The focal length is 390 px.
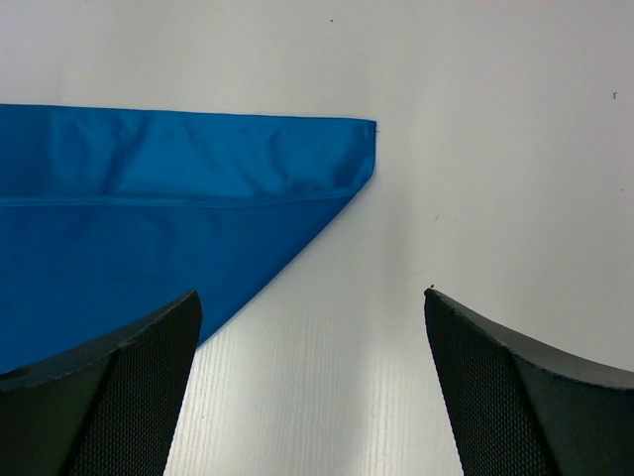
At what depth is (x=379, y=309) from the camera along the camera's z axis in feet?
1.071

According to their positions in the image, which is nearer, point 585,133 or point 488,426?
point 488,426

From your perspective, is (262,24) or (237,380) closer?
(237,380)

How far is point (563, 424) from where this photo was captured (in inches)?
2.55

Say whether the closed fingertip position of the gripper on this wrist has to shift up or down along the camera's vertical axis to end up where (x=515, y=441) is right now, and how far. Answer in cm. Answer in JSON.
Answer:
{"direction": "down", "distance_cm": 2.2}

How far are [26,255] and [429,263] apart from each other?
36.8 centimetres

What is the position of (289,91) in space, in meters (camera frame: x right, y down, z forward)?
(-0.024, -0.139, 0.365)

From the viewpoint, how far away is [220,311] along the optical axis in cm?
33.5

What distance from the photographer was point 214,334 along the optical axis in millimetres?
333

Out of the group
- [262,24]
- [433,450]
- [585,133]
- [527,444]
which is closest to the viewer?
[527,444]

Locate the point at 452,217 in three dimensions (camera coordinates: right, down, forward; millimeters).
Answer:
(118, -18, 334)

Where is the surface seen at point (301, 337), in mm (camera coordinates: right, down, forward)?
(-11, 83, 328)

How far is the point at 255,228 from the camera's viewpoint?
0.344 metres

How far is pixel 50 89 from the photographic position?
0.387 meters

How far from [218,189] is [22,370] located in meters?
0.290

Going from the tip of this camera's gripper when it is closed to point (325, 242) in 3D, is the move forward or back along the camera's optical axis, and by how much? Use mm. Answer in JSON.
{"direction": "forward", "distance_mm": 190}

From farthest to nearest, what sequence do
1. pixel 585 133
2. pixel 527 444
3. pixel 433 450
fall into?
pixel 585 133 → pixel 433 450 → pixel 527 444

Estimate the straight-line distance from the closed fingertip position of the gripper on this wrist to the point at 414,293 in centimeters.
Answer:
19.9

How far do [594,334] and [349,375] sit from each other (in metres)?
0.202

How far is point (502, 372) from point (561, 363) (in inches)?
0.50

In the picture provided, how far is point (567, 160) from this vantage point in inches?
13.19

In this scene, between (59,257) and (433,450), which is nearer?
(433,450)

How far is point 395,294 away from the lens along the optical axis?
32.8 cm

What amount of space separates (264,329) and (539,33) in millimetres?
369

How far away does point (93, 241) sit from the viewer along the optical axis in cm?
35.5

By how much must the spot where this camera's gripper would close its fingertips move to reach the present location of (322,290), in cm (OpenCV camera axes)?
(0.8, 2.3, 18.4)

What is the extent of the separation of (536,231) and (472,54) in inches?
6.84
